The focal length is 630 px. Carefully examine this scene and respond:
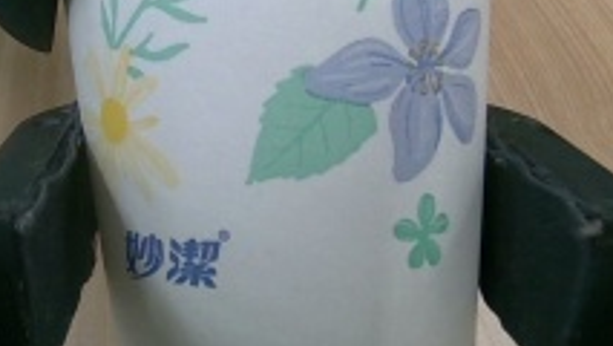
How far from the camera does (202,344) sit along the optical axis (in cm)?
7.7

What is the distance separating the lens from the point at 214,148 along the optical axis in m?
0.069

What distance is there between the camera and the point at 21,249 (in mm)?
64

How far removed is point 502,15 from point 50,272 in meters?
0.262

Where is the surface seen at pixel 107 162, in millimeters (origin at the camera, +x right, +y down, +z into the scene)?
(-25, -1, 76)

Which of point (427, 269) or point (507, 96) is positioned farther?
point (507, 96)

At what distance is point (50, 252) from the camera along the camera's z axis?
0.233 feet

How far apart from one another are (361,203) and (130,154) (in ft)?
0.089

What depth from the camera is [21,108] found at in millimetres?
282

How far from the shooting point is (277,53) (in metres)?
0.065

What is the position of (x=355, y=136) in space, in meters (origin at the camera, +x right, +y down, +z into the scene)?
(0.005, -0.004, 0.069)

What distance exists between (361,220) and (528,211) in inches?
0.85

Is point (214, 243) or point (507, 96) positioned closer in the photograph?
point (214, 243)

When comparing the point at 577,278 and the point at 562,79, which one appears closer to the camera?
the point at 577,278

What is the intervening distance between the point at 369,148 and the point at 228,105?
0.016 metres

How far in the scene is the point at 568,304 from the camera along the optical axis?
7.3cm

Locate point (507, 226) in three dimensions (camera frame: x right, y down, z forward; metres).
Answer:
(0.025, 0.006, 0.084)

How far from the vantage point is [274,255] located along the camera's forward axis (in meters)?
0.072

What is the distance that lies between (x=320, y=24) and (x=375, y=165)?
17mm

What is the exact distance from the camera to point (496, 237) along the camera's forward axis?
0.087 meters
